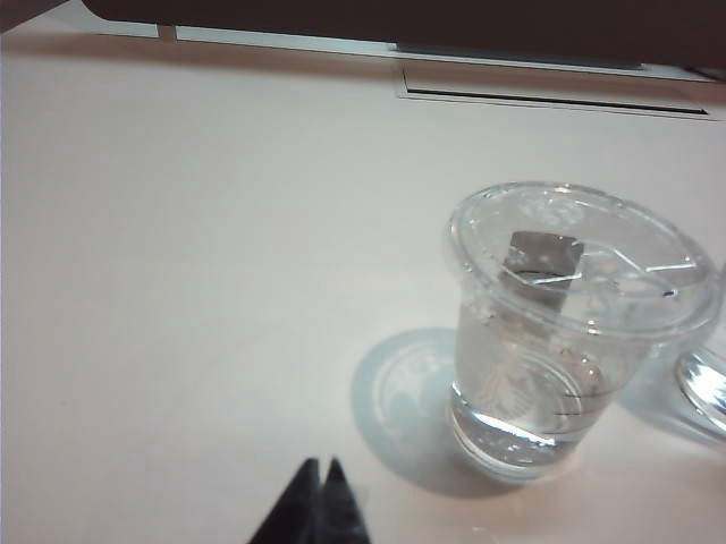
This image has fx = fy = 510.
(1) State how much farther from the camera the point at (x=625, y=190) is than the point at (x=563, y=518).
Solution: by 24.7 cm
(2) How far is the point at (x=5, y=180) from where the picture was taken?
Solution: About 40.3 cm from the camera.
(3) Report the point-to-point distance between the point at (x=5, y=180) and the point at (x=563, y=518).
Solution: approx 44.7 cm
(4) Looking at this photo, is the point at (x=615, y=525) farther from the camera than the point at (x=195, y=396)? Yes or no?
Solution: No.
